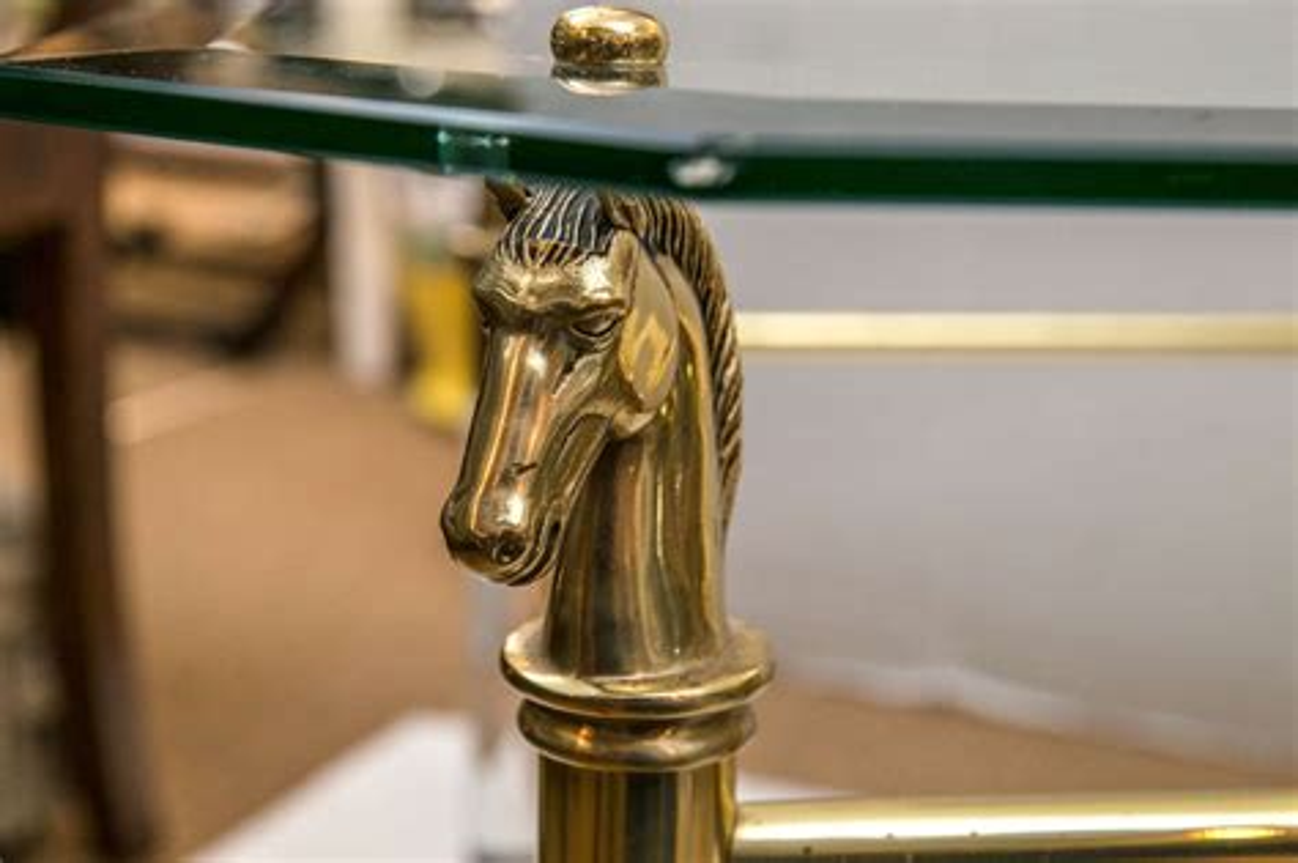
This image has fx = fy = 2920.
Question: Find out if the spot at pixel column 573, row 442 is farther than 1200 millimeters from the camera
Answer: Nope

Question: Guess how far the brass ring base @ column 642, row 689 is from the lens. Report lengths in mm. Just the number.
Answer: 563

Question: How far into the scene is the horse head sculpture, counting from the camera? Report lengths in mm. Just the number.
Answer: 537

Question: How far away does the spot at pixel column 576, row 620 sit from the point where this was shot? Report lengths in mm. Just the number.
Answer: 571

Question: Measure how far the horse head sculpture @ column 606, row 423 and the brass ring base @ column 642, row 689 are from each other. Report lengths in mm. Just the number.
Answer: 58

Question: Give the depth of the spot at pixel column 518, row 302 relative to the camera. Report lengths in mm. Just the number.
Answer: 519

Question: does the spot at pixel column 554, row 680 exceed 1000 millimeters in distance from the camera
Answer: Nope

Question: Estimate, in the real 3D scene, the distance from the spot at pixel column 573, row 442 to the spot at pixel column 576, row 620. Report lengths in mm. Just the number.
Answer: 55

